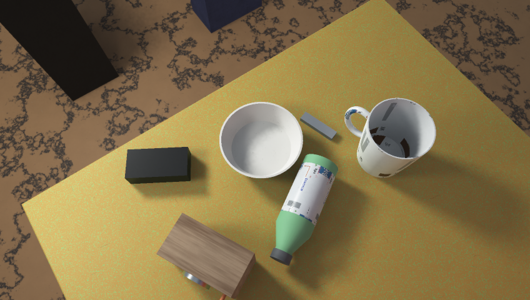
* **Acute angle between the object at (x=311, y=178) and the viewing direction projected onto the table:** 25 deg
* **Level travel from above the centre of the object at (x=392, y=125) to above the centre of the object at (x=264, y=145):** 7.8 inches
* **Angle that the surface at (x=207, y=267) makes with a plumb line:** 90 deg
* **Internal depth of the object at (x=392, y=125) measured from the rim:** 4.2 inches
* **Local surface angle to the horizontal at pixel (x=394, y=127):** 84 deg
